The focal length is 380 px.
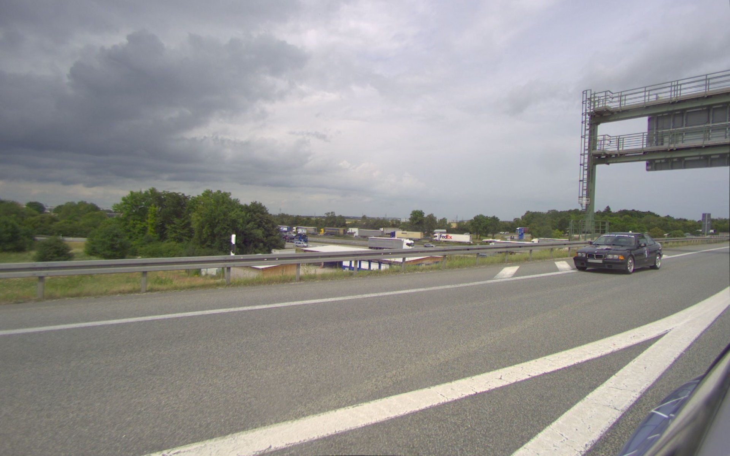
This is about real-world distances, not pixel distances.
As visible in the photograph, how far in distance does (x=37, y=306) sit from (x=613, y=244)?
1618cm

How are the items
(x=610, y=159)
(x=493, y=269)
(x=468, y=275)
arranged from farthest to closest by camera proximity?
(x=610, y=159) → (x=493, y=269) → (x=468, y=275)

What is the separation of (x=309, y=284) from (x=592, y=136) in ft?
82.3

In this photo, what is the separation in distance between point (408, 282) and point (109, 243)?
8477 cm

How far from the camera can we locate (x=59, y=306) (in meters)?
7.33

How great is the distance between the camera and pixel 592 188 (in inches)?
1067

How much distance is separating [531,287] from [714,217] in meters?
58.0

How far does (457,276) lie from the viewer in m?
11.2

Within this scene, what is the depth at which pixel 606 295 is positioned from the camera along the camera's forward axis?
8122 millimetres

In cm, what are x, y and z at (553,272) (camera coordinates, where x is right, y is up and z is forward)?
(620, -152, 1213)

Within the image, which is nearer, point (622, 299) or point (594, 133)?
point (622, 299)

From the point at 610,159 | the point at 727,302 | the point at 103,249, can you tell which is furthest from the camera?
the point at 103,249

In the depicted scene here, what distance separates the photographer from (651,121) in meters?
25.4

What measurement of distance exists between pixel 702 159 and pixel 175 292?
98.5ft

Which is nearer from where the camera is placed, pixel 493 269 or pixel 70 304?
pixel 70 304

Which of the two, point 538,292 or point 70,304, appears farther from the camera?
point 538,292

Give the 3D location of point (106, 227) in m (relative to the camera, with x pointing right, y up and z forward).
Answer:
(-52.41, -0.72, 77.91)

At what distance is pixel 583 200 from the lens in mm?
26677

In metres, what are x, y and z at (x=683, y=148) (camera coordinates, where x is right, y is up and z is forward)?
(20.00, 4.49, 23.38)

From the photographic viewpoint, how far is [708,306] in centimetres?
701

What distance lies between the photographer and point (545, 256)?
19.0 m

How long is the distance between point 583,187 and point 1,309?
1191 inches

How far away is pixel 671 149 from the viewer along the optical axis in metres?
23.8
